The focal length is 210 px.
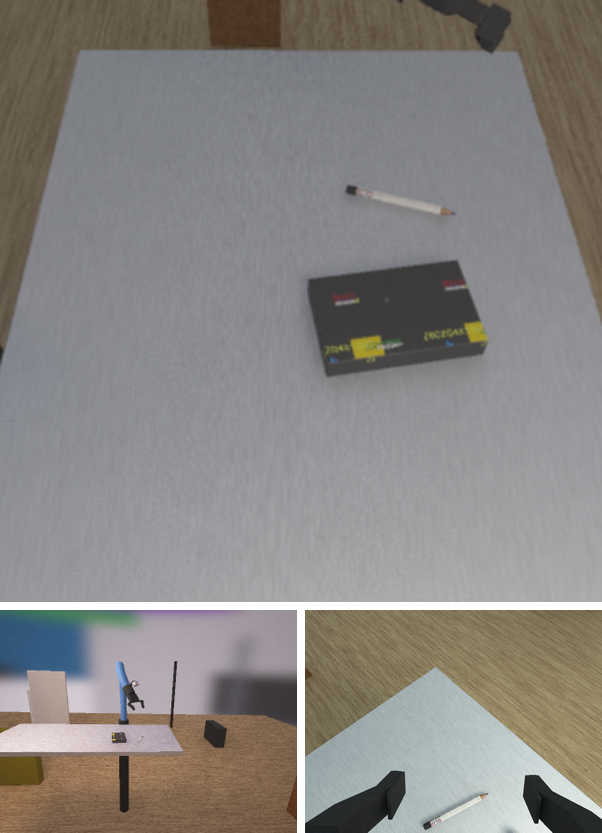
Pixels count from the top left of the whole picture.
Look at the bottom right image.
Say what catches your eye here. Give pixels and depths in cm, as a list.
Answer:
- pencil [453, 811]: 30.9 cm

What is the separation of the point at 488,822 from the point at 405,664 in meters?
1.571

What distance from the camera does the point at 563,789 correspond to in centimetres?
32.1

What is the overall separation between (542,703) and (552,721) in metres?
0.153

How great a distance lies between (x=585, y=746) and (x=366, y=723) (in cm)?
136.4

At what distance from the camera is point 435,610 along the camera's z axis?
198.8 centimetres

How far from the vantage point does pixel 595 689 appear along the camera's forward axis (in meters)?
1.487

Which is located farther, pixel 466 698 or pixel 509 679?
pixel 509 679

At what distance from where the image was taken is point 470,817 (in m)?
0.311

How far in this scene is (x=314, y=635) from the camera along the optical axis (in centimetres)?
188.4

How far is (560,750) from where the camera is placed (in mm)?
1285

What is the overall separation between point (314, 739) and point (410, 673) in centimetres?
78.0

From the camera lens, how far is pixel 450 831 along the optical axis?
304 millimetres

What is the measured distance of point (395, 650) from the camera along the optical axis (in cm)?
176.5

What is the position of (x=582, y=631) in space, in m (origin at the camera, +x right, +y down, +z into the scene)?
(1.160, -0.802, 1.778)

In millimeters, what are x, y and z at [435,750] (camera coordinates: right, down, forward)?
(-30, 50, 364)
